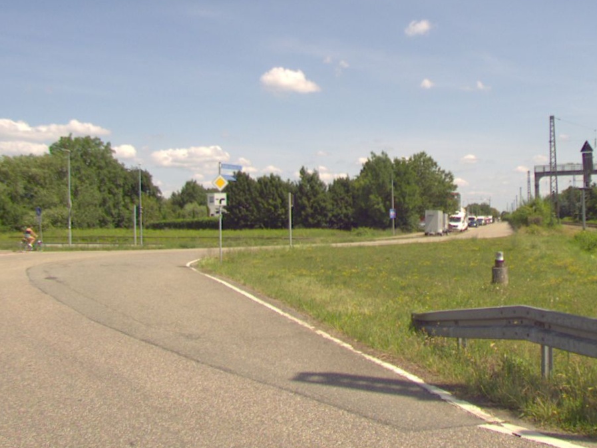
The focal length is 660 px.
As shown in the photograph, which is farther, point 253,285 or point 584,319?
point 253,285

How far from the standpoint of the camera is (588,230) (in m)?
42.2

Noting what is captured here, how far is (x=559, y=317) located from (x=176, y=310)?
252 inches

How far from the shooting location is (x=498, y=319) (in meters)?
9.42

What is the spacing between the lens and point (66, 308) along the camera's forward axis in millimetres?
12474

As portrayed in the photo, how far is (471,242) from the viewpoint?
144 ft

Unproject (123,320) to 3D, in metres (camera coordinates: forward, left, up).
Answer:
(10.89, 2.76, -1.49)

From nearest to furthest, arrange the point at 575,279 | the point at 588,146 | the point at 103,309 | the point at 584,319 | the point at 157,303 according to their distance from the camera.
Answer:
the point at 584,319 → the point at 103,309 → the point at 157,303 → the point at 575,279 → the point at 588,146

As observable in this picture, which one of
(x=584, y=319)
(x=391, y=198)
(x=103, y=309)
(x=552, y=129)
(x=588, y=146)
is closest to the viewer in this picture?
(x=584, y=319)

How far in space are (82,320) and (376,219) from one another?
225 feet

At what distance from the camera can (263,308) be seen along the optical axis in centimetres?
1203

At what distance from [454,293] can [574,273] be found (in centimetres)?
843

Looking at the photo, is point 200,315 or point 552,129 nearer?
point 200,315

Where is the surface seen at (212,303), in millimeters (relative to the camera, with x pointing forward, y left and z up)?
(12908, 1605, -1468)

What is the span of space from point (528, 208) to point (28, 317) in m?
59.8

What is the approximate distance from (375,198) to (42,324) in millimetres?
67270

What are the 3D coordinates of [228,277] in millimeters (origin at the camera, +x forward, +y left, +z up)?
(18577, 1891, -1419)

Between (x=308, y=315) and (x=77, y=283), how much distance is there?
9588 mm

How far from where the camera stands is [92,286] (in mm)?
17199

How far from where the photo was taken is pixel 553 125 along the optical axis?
59.4 meters

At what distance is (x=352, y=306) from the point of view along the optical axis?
39.1 feet

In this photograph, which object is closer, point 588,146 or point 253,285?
point 253,285

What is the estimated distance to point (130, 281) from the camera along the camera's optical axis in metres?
18.6
